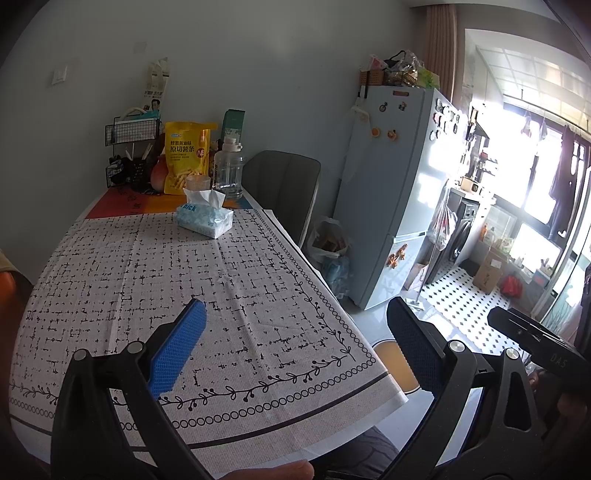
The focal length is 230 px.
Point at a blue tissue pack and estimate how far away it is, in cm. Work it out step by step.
Position in the image: (205, 220)
Opposite edges: (198, 233), (214, 191)
Size in pixels = sqrt((214 - 198)^2 + (233 - 191)^2) = 45 px
True size ≈ 11.8 cm
Depth = focal length * true size / size in pixels = 230 * 11.8 / 45 = 60.3 cm
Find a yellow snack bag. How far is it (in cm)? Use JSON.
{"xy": [187, 163], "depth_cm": 76.1}
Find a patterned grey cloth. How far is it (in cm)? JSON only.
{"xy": [155, 281], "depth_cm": 38.3}
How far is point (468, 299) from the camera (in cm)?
174.1
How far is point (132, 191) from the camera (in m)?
0.76
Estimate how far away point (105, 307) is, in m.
0.28
